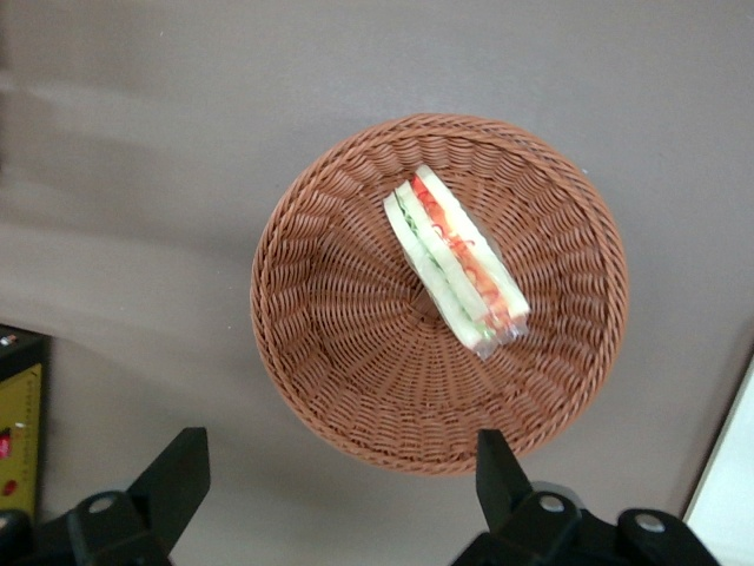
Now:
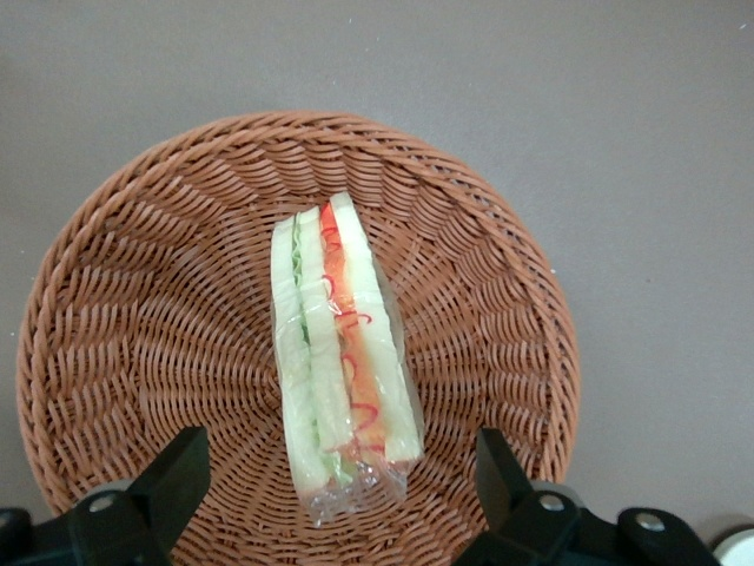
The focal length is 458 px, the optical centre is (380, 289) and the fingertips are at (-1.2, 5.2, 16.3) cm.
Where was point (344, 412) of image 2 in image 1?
[479, 298]
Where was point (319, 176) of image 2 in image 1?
[403, 159]
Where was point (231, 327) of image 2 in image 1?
[372, 279]
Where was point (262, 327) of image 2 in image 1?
[392, 272]
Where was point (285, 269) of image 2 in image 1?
[404, 228]
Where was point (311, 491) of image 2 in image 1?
[475, 345]
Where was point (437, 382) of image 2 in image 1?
[522, 274]
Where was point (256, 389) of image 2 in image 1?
[400, 315]
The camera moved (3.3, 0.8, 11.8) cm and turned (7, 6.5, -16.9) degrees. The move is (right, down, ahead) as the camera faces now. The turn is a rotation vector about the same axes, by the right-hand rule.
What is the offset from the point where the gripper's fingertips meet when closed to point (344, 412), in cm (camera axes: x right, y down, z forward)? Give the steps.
In image 1: (479, 298)
Lens distortion: small
Without the rotation = (479, 298) rotated by (-7, -6.5, 16.9) degrees = (412, 374)
Disparity in x = 412 - 344 = 68 px
Pixels from centre = 412 - 380 = 32 px
Depth = (focal length · move right - pixels from centre · move ahead) / disparity = (458 · 3.3 - 32 · 11.8) / 68 = (1511.4 - 377.6) / 68 = 1133.8 / 68 = 16.7 cm
Right of the camera = (x - centre x) · depth / focal length = (344 - 380) · 16.7 / 458 = -1.3 cm
Down from the camera = (y - centre y) · depth / focal length = (412 - 289) · 16.7 / 458 = 4.5 cm
From the fingertips = (right, down, depth) - fingertips = (-1.3, 4.5, 16.7) - (-1.2, 5.2, 16.3) = (-0.1, -0.7, 0.4) cm
Between the fingers? yes
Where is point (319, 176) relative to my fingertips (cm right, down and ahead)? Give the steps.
In image 1: (403, 159)
Lens distortion: small
Without the rotation = (403, 159) rotated by (-7, -6.5, 16.9) degrees = (379, 222)
Disparity in x = 379 - 319 = 60 px
Pixels from centre = 379 - 380 = -1 px
Depth = (focal length · move right - pixels from centre · move ahead) / disparity = (458 · 3.3 - (-1) · 11.8) / 60 = (1511.4 - (-11.8)) / 60 = 1523.2 / 60 = 25.4 cm
Right of the camera = (x - centre x) · depth / focal length = (319 - 380) · 25.4 / 458 = -3.4 cm
Down from the camera = (y - centre y) · depth / focal length = (176 - 289) · 25.4 / 458 = -6.3 cm
From the fingertips = (right, down, depth) - fingertips = (-3.4, -6.3, 25.4) - (-1.2, 5.2, 16.3) = (-2.2, -11.5, 9.1) cm
Between the fingers? no
